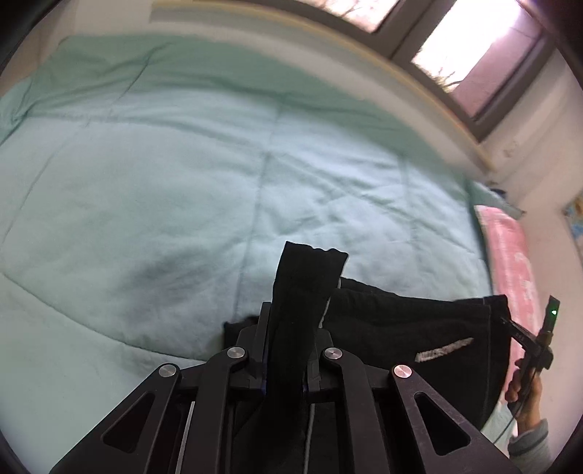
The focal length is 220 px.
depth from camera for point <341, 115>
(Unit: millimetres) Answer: 511 millimetres
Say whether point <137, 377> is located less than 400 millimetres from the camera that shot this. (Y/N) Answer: Y
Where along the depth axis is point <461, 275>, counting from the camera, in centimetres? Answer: 48.3 centimetres
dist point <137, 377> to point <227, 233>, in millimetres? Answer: 207 millimetres
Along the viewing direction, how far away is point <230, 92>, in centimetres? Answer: 42.1 centimetres
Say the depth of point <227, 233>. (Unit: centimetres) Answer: 28.3 centimetres
